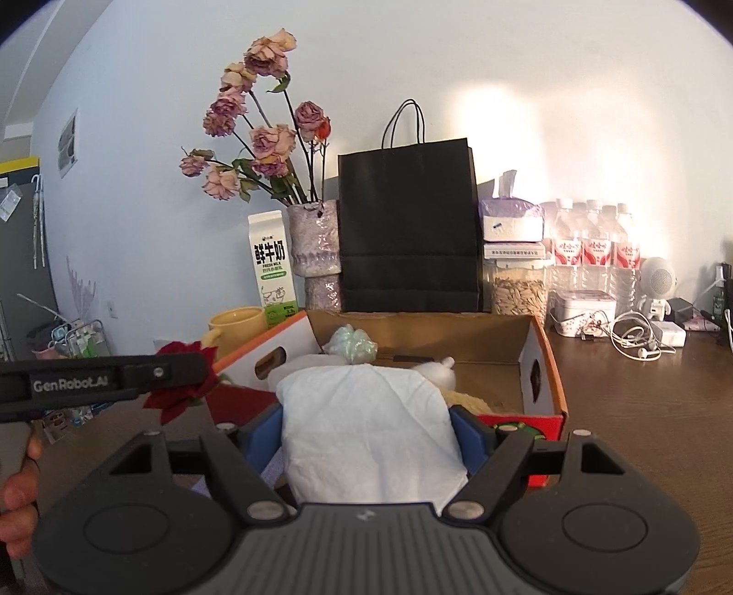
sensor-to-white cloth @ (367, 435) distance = 0.12 meters
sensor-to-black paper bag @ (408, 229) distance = 0.58 meters
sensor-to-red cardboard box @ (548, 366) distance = 0.28 meters
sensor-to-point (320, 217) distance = 0.63 meters
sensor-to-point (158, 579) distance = 0.03 meters
